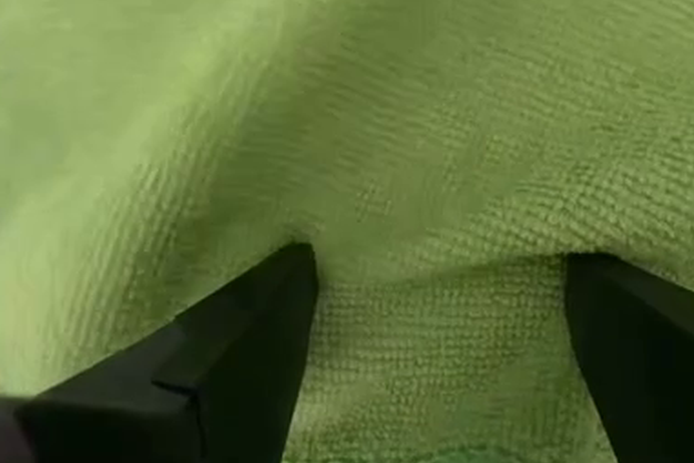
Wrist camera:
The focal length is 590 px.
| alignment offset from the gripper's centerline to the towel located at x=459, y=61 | right by 0.2 cm, up by 3.9 cm |
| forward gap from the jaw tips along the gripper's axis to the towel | 0.6 cm |
